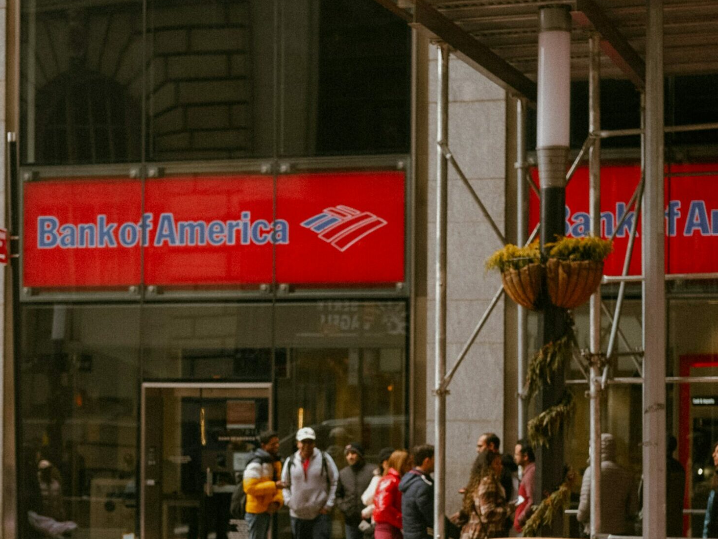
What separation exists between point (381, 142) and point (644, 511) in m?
6.51

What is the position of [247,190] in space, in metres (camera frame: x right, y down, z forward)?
(-1.36, -0.96, 16.25)

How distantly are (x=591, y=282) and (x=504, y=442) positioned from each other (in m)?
5.17

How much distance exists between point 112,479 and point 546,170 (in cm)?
811

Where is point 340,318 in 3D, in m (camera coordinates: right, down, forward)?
(-0.22, 0.58, 15.89)

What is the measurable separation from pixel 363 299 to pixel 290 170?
1.79m

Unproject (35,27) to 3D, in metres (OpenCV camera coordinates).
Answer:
(-4.12, -3.08, 17.02)

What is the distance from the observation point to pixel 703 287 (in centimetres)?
1478

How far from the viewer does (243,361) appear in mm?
16112

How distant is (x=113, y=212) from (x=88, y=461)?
122 inches

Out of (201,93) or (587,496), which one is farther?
(201,93)

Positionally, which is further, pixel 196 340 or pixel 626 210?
pixel 196 340

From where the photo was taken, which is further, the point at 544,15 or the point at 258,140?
the point at 258,140

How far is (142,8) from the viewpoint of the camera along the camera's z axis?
656 inches

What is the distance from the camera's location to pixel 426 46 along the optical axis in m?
15.8

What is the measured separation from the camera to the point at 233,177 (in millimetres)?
16329

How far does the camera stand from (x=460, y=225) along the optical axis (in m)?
15.6

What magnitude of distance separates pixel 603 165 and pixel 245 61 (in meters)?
4.52

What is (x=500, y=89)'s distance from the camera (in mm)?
15578

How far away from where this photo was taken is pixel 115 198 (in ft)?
54.7

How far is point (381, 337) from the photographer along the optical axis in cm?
1573
